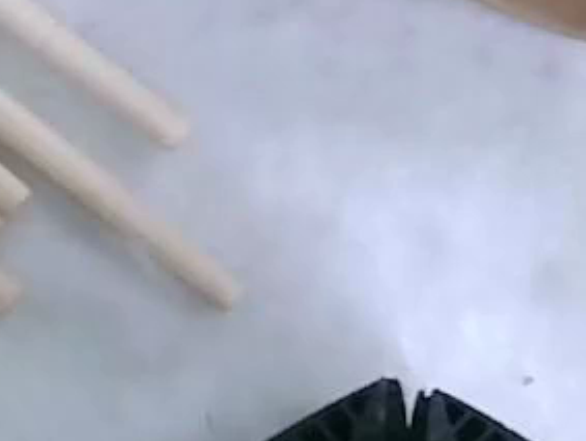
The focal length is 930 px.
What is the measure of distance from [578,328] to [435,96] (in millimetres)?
49

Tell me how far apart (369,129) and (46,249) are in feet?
0.171

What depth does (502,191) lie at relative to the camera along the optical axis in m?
0.157

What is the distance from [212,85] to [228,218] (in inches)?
0.81

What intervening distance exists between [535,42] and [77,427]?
9.6cm

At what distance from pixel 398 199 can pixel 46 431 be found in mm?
64

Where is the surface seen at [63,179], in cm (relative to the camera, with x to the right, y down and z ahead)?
(-3.3, -0.6, 14.3)

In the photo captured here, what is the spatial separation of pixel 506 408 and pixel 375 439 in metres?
0.051

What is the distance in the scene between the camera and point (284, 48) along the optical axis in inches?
5.89

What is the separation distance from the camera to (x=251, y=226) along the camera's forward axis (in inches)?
5.92

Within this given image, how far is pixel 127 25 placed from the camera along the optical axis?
0.145 metres

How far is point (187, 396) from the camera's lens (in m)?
0.150

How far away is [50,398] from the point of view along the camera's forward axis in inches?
5.77

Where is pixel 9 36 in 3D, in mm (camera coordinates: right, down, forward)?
(-40, -26, 144)

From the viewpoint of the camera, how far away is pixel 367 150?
153mm

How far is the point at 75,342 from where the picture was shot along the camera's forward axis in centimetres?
14.7

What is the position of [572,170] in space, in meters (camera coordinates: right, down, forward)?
(0.049, -0.009, 0.159)

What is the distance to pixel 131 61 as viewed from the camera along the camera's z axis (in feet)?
0.478
